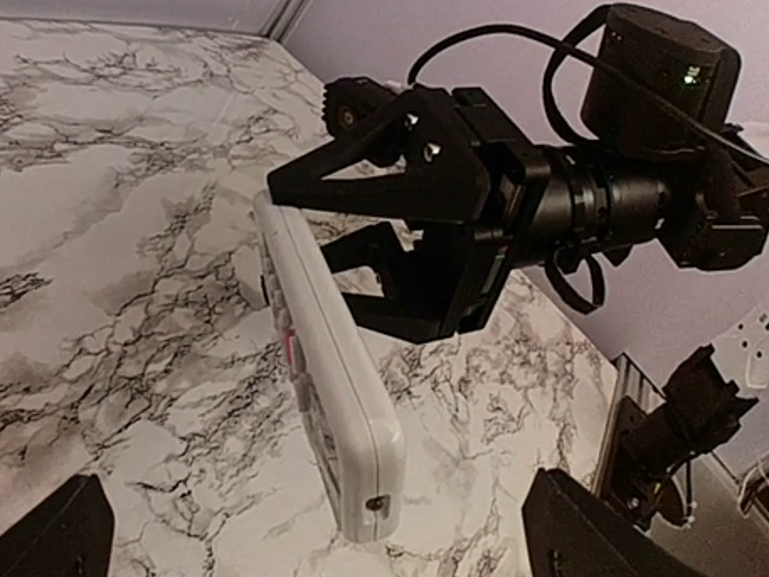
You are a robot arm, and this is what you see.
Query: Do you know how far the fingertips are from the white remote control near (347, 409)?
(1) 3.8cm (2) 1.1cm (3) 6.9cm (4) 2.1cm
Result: 1
